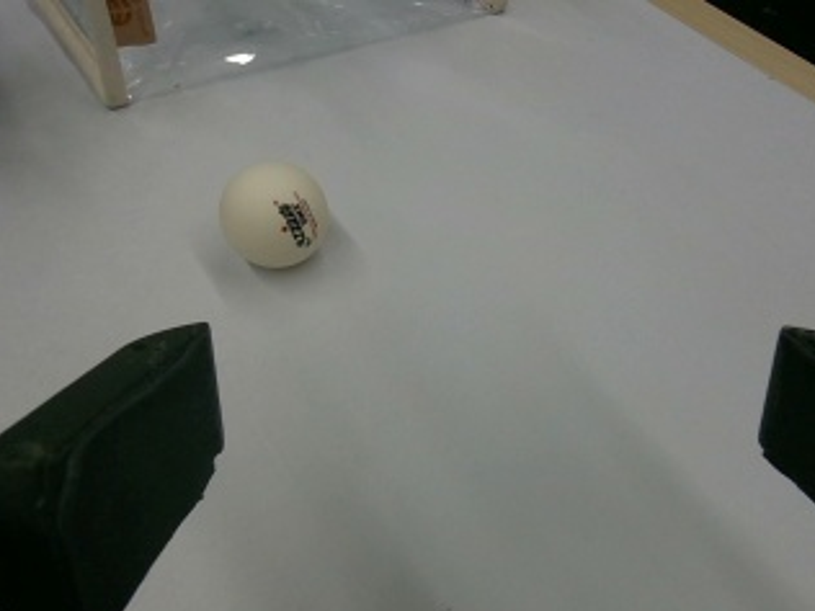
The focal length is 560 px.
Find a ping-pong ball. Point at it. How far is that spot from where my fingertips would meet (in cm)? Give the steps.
Where the fingertips would meet: at (486, 351), depth: about 11.2 cm
Ping-pong ball: at (274, 212), depth: about 19.4 cm
Forward = object depth - fingertip depth = 19.4 - 11.2 = 8.2 cm
Right of the fingertips: about -6.7 cm
Down from the fingertips: about -4.2 cm
Distance = sqrt(forward^2 + right^2 + down^2) = sqrt(8.2^2 + (-6.7)^2 + (-4.2)^2) = 11.4 cm
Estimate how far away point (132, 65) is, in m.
0.290
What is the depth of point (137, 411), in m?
0.066
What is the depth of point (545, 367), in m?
0.208
